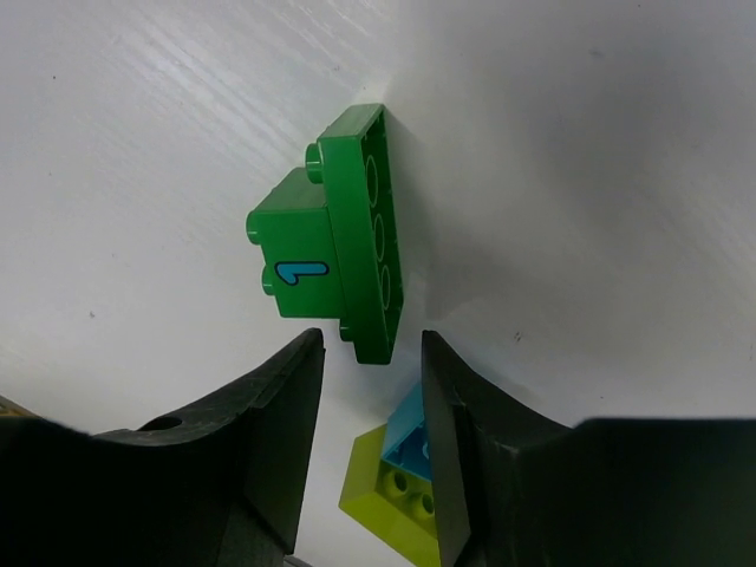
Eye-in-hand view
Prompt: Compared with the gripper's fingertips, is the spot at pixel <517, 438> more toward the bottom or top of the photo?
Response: Bottom.

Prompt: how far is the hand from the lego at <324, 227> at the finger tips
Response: About 2.1 in.

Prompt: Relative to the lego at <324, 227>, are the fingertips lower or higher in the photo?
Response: Lower.

